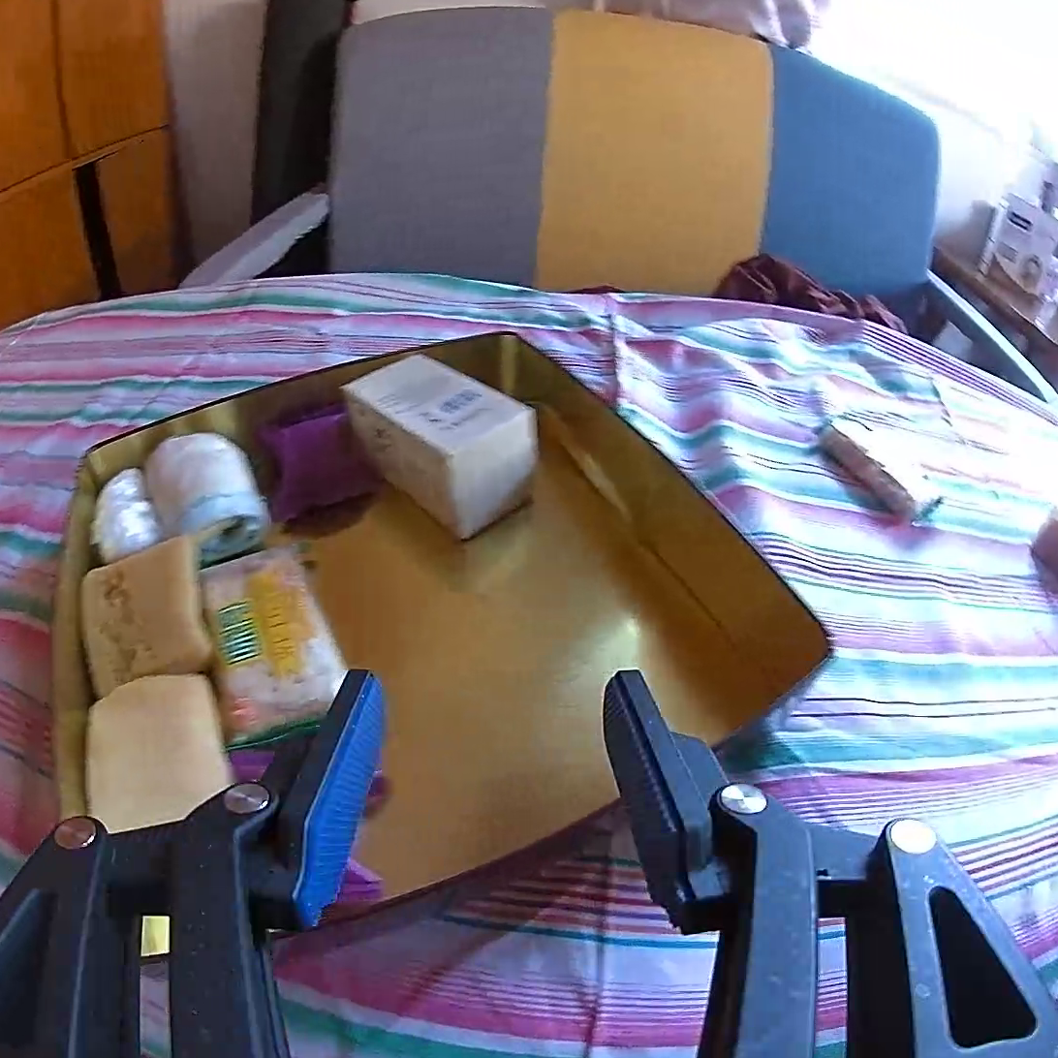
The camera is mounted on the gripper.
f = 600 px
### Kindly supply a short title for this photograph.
Robotic gripper above assorted items

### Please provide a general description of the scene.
A golden tray holding several small items, including a pale box, purple objects and a printed packet, rests on a striped cloth. Two dark gripper fingers extend into view from the bottom, one of them with a bright blue face. Behind the table stands a chair whose backrest has grey, yellow and blue panels.

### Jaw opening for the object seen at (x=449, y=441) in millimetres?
69 millimetres

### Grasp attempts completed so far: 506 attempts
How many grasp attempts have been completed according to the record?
506 attempts

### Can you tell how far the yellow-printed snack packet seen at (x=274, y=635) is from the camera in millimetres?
231 millimetres

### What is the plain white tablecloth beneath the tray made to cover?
The cloth is not plain white but striped in several colours, and it covers the table.

